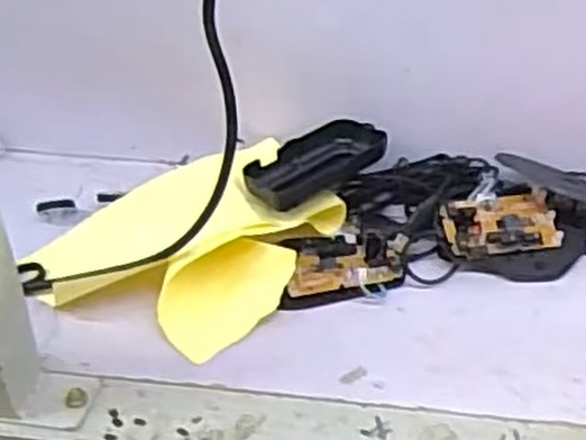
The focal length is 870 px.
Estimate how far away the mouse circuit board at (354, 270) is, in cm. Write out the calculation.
Opposite edges: (291, 275), (406, 264)
Actual size ≈ 7.7 cm
Apparent size = sqrt((406 - 291)^2 + (275 - 264)^2) = 116 px
Distance from the camera = focal length * actual size / apparent size = 870 * 7.7 / 116 = 57.8 cm
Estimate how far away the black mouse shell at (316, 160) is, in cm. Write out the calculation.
Opposite edges: (251, 194), (386, 133)
Actual size ≈ 10.8 cm
Apparent size = sqrt((386 - 251)^2 + (194 - 133)^2) = 148 px
Distance from the camera = focal length * actual size / apparent size = 870 * 10.8 / 148 = 63.5 cm
